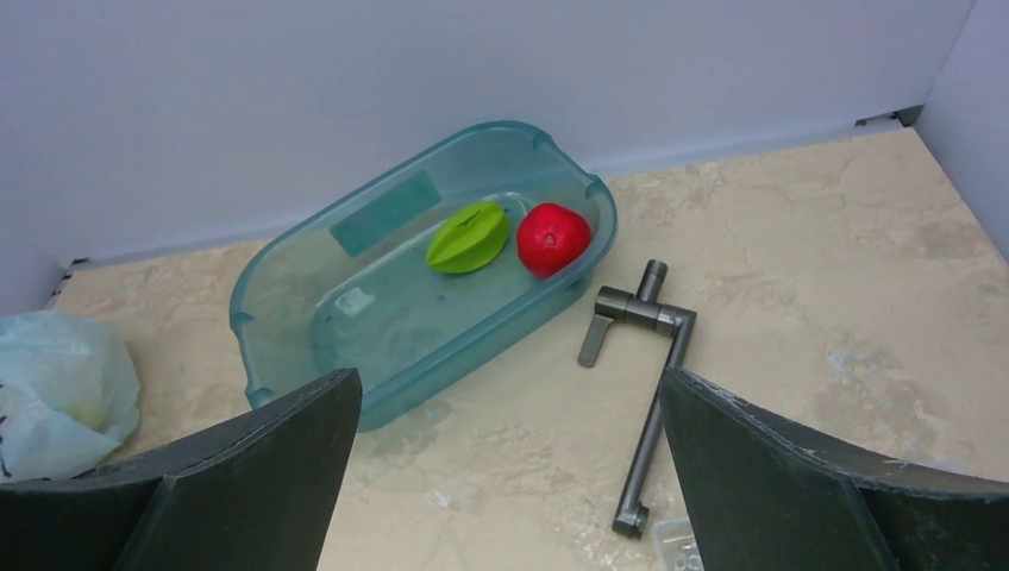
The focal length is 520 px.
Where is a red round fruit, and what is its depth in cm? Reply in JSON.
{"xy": [555, 238], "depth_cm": 46.8}
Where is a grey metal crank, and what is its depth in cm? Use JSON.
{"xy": [644, 458], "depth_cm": 38.6}
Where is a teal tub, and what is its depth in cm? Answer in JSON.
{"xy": [357, 321], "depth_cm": 56.4}
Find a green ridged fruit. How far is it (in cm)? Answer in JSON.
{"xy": [467, 237], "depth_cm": 53.7}
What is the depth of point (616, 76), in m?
0.529
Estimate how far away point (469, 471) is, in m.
0.439
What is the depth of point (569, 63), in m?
0.517
